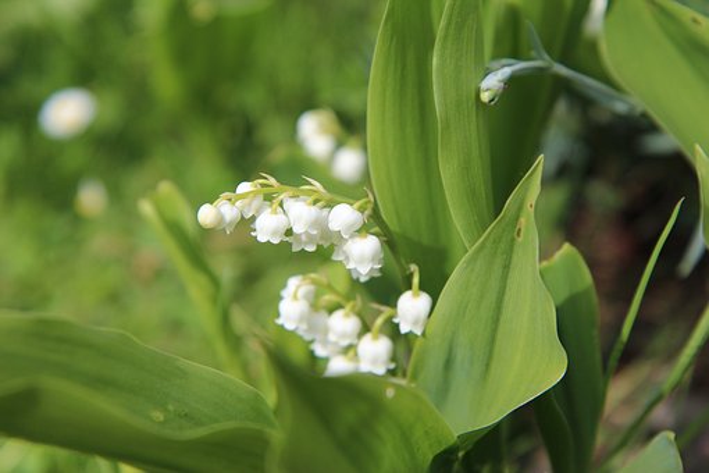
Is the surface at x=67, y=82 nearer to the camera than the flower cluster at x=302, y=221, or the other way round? The flower cluster at x=302, y=221.
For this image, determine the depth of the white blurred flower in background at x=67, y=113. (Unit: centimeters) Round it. 54 centimeters.
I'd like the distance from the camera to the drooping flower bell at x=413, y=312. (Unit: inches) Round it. 10 inches.
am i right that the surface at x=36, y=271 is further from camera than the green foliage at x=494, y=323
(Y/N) Y.
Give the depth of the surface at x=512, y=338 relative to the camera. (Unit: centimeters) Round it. 24 centimeters.
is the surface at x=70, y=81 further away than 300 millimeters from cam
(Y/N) Y.
